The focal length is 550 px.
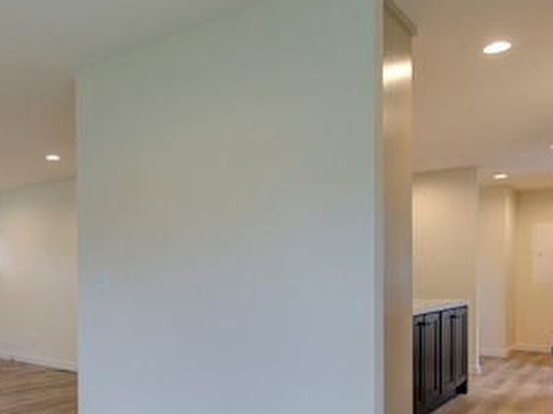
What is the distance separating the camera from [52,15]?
270 cm

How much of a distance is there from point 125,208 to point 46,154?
2819 mm

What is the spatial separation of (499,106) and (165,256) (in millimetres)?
2984

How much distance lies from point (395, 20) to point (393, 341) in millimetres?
1524

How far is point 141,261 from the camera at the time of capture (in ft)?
10.1

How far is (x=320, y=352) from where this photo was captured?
8.03 ft

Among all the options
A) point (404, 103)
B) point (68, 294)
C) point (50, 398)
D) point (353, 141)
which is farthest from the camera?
point (68, 294)

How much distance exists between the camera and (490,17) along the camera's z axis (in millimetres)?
3123

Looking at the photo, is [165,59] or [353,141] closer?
[353,141]

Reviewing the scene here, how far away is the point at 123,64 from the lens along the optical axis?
10.7 feet

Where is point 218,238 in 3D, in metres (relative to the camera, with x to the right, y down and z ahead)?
(-0.31, 0.16, 2.80)

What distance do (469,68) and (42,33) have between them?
102 inches

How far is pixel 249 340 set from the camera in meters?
2.65

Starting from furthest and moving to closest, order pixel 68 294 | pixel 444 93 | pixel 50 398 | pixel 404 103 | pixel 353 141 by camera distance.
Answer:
pixel 68 294, pixel 50 398, pixel 444 93, pixel 404 103, pixel 353 141

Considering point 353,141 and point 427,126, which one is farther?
point 427,126

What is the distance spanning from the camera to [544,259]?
932 centimetres

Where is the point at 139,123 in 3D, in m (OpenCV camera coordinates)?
(-0.80, -0.48, 3.16)

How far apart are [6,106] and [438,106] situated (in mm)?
3289

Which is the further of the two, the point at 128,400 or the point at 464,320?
the point at 464,320

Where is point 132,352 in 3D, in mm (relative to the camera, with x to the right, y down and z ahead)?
(-849, 860, 3056)

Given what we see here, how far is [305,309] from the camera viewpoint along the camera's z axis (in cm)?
250

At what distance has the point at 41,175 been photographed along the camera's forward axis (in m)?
6.63

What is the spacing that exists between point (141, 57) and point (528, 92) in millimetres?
2758
